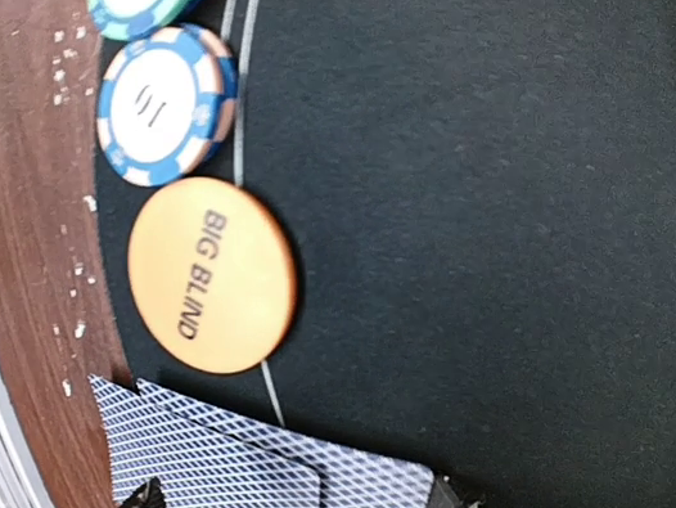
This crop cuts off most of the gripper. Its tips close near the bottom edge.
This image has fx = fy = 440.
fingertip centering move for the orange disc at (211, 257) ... 0.021 m to the left; 0.050 m up
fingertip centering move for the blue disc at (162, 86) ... 0.033 m to the left; 0.090 m up
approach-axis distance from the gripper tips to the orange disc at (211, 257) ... 0.031 m
